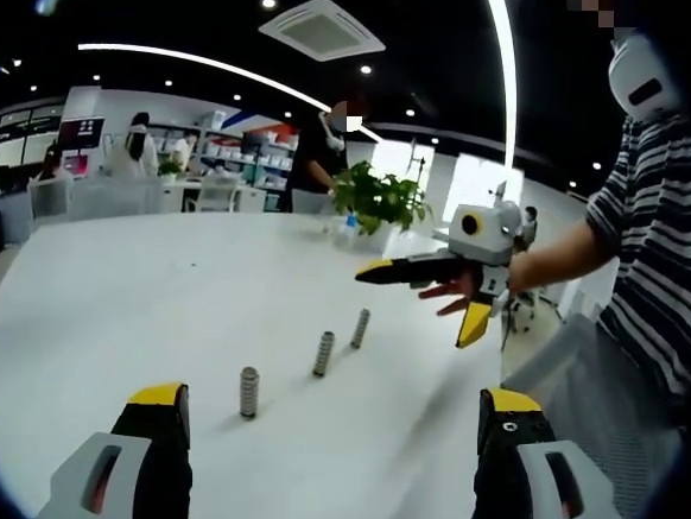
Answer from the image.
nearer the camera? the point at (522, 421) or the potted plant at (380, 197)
the point at (522, 421)
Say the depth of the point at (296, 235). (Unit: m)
0.932 m
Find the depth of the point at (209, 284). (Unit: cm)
40.4 cm
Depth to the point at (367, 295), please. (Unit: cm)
52.7 cm
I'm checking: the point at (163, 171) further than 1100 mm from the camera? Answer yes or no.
yes
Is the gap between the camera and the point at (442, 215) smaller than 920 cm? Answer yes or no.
yes
